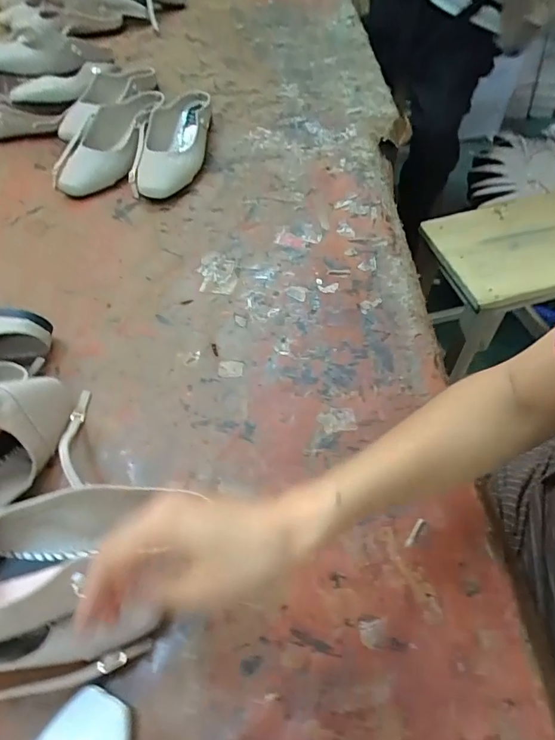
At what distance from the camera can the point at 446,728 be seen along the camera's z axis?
1.078 ft

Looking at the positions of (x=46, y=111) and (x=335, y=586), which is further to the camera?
(x=46, y=111)

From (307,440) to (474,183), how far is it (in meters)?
1.173

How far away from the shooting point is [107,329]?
56.4 cm

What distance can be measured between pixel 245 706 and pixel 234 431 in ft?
0.750

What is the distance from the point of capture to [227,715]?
1.105ft

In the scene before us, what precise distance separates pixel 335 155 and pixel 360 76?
0.848ft

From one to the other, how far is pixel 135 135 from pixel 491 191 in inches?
37.63

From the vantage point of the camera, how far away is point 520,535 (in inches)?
18.02

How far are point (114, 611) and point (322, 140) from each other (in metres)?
0.771

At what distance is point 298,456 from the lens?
0.453m

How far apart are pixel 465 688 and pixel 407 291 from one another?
0.402 meters

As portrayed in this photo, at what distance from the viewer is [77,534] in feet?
1.259

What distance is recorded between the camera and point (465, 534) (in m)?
0.402

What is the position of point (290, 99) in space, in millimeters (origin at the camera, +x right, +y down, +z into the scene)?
(26, -514, 884)

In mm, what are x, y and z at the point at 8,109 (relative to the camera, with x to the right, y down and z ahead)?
(-461, -447, 798)

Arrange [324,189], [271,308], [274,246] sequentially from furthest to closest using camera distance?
[324,189] > [274,246] > [271,308]

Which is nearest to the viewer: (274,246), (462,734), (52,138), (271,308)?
(462,734)

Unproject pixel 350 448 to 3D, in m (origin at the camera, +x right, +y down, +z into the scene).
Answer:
(0.072, 0.077, 0.457)

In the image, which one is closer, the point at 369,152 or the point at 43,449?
the point at 43,449

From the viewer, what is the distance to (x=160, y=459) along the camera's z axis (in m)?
0.458

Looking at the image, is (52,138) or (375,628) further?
(52,138)

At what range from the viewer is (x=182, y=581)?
0.819ft
